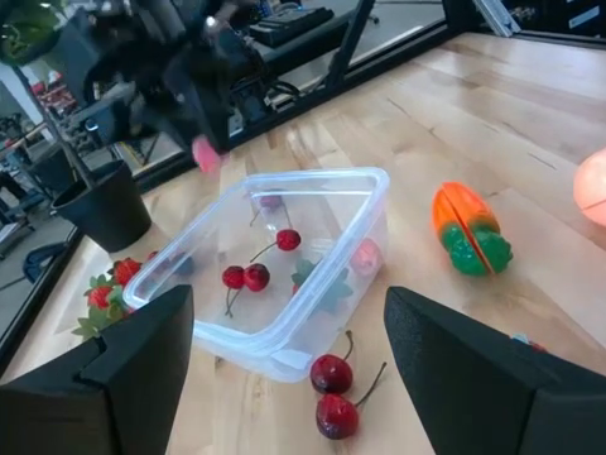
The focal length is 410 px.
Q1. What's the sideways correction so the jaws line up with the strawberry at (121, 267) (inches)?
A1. 6.3 in left to line up with the strawberry at (121, 267).

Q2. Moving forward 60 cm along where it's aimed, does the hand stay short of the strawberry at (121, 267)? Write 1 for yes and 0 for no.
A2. 0

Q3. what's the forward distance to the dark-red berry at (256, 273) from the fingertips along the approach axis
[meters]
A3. 0.218 m in the pointing direction.

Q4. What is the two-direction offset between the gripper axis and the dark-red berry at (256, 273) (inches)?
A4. The in-plane displacement from the gripper axis to the dark-red berry at (256, 273) amounts to 0.3 in left and 3.8 in down.

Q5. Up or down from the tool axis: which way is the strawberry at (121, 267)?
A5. In the gripper frame, pointing straight at the strawberry at (121, 267) requires the gripper to move down.

